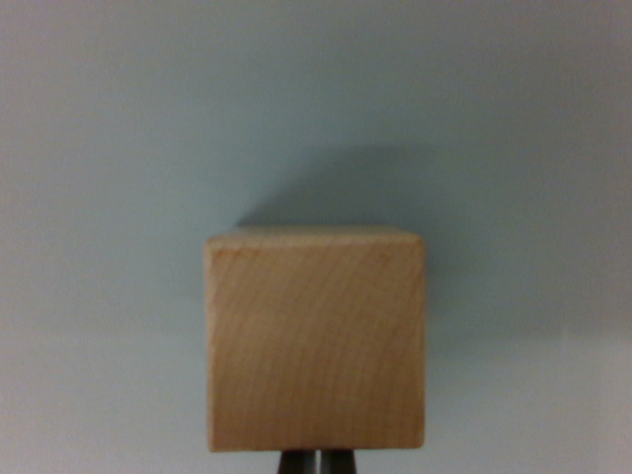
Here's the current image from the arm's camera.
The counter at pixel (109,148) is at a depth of 0.16 meters.
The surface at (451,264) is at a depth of 0.16 meters.
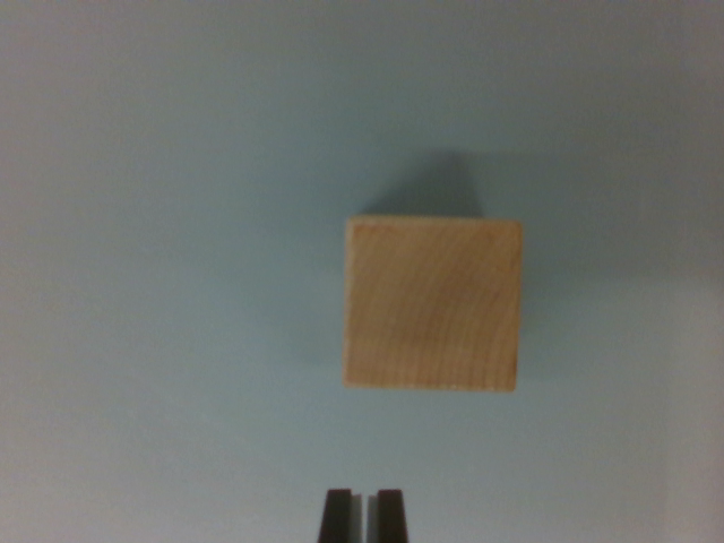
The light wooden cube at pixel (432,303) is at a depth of 0.17 meters.
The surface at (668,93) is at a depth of 0.21 meters.
